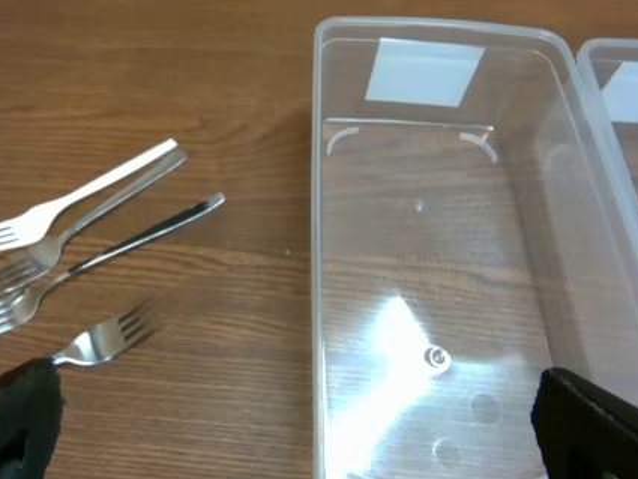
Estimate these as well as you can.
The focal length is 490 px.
Should a planner that only sees the left half of the picture be able to grasp the white plastic fork at pixel (20, 231)?
Yes.
Ranked by vertical place in the image, with rank 1 nearest the top edge, which of the white plastic fork at pixel (20, 231) or the metal fork at pixel (0, 316) has the lower-numbered rank?
The white plastic fork.
If the gripper slid straight sideways into the metal handle at pixel (194, 212), which side of the metal handle at pixel (194, 212), as the camera sees it, would not take the hit, right or left?
Left.
If someone pokes the right side of the metal handle at pixel (194, 212) from the camera's perspective, does it slide closer or farther with respect to the white plastic fork at pixel (20, 231)?
Closer.
